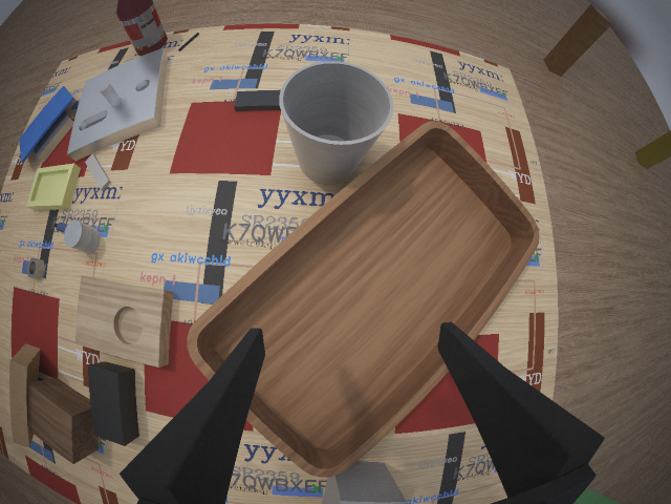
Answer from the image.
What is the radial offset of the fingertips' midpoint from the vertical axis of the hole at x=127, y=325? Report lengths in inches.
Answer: 8
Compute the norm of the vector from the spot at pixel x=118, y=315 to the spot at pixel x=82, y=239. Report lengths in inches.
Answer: 4
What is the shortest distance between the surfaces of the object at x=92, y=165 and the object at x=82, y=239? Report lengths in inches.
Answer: 2
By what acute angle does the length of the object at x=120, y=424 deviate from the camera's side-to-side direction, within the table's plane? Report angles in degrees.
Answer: 88
